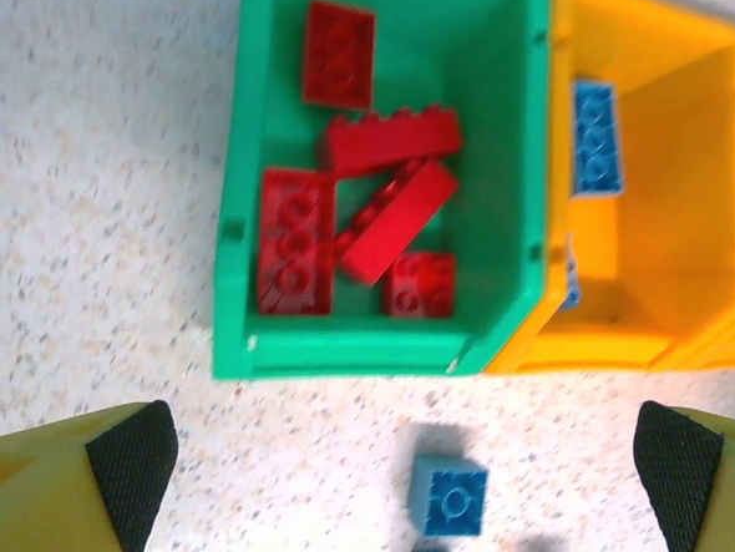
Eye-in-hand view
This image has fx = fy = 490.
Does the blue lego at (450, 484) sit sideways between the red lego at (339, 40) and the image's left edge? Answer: no
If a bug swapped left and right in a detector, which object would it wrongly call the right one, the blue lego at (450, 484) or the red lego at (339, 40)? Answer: the red lego
